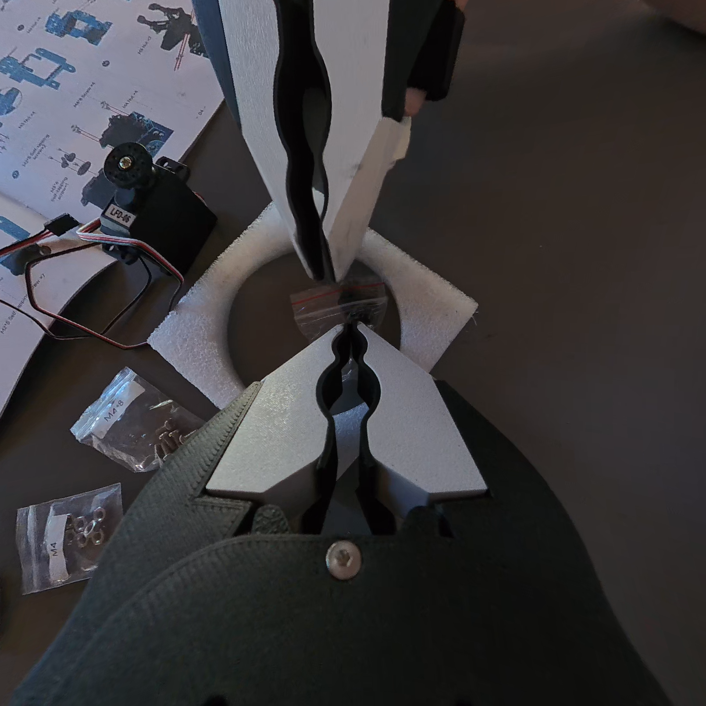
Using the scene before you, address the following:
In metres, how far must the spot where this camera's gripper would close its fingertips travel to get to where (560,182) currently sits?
0.133

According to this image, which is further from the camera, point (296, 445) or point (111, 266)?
point (111, 266)

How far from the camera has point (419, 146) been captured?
6.61 inches

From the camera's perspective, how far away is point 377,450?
0.073 metres

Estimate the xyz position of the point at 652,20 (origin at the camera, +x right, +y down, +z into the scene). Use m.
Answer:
(0.167, -0.185, 0.165)

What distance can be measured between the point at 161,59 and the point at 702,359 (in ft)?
1.162

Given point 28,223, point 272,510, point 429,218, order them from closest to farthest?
point 272,510
point 429,218
point 28,223

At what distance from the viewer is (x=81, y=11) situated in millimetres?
211

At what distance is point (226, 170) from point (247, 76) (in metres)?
0.081

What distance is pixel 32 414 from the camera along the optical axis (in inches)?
6.49

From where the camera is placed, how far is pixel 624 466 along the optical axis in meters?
0.131

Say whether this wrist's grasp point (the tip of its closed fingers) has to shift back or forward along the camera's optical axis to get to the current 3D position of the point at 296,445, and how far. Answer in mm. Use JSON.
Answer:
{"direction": "back", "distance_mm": 78}

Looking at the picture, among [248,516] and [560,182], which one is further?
[560,182]

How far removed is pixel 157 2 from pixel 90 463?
30.6cm

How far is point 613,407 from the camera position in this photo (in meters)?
0.136

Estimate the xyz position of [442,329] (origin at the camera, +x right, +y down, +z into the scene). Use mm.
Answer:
(42, -11, 138)

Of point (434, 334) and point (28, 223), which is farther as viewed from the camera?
point (28, 223)

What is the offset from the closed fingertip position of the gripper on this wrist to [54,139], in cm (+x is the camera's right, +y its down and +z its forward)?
(-19.3, -12.4, 3.9)

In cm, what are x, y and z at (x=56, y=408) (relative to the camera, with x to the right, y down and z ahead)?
(-16.4, 3.1, 16.4)

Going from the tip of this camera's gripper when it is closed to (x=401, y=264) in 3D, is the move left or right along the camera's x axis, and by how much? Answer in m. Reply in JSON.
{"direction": "right", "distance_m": 0.025}

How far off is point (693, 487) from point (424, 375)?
0.135m

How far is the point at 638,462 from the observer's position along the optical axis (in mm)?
131

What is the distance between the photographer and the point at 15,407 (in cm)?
16.7

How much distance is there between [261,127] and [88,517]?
0.202 m

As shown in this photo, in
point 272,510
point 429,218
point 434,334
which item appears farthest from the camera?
point 429,218

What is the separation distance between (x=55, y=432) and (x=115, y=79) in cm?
22.9

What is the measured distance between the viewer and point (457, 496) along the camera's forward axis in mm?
64
